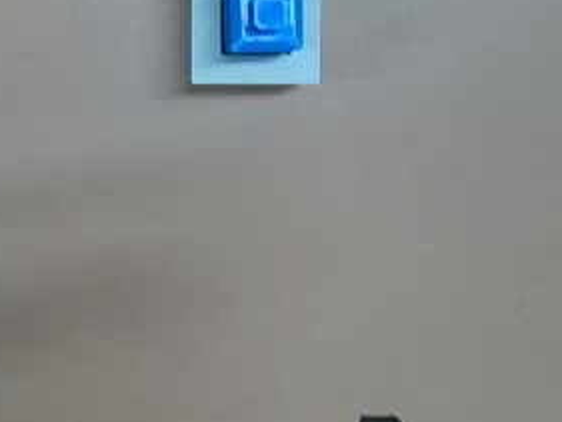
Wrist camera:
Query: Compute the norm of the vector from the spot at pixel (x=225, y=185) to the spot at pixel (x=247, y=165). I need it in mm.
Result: Somewhere around 24 millimeters.
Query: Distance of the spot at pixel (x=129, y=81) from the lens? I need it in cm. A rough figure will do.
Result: The spot at pixel (x=129, y=81) sits about 60 centimeters away.
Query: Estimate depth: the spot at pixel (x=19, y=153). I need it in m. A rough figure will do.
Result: It's about 0.60 meters away.
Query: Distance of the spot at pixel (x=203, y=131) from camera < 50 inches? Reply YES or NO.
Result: YES
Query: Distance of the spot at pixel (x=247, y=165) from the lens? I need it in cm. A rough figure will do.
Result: 63 centimeters.
